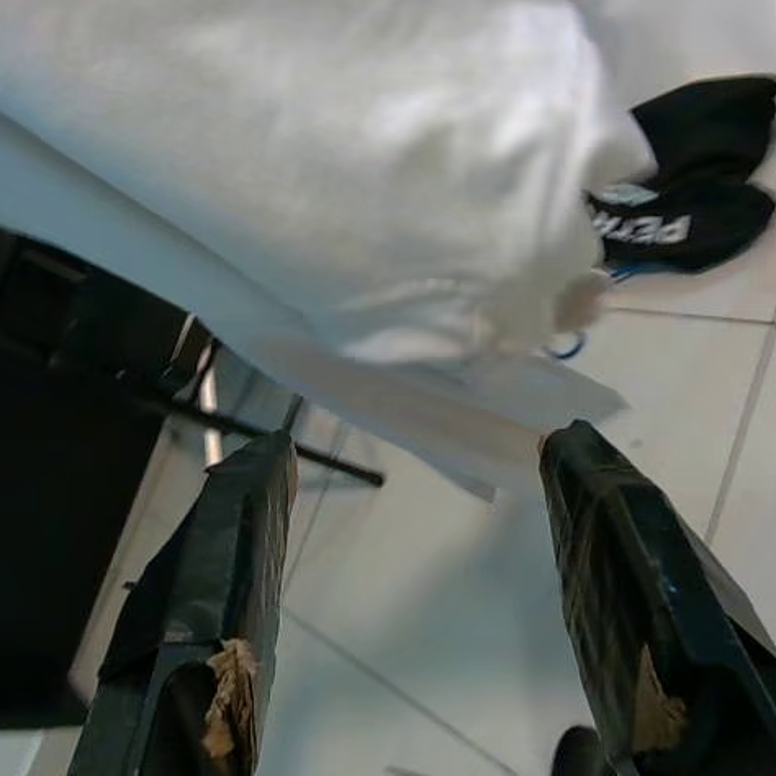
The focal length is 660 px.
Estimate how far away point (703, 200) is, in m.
0.76
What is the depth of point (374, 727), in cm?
86.1
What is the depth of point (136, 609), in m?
0.07
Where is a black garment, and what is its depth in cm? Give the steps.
Position in the image: (691, 215)
Endpoints: (677, 269), (687, 86)
Size in the image = sqrt((687 - 677)^2 + (269 - 86)^2) = 183 px
Real size: about 23.2 cm
Depth = focal length * real size / size in the image = 660 * 23.2 / 183 = 83.7 cm
